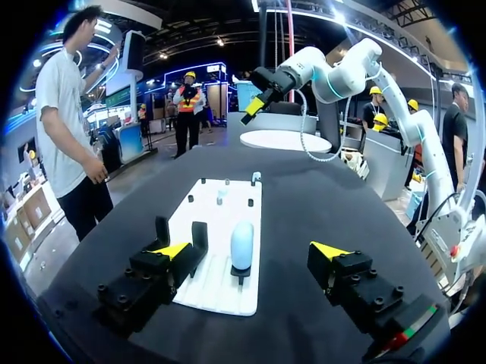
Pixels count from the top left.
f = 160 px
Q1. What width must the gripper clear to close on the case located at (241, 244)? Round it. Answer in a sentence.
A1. Side to side, the width of the case located at (241, 244) is about 2 centimetres.

